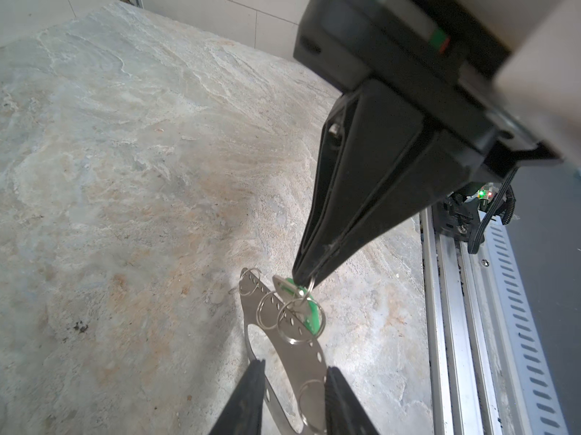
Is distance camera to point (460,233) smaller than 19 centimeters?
No
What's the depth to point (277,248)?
Maybe 29.0 centimeters.
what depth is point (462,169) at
Estimated at 8.0 centimeters.
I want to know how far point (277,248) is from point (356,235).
Best guess: 20.0 centimeters.
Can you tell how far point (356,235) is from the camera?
9.6 centimeters or so.
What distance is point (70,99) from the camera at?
37.3 centimeters or so.
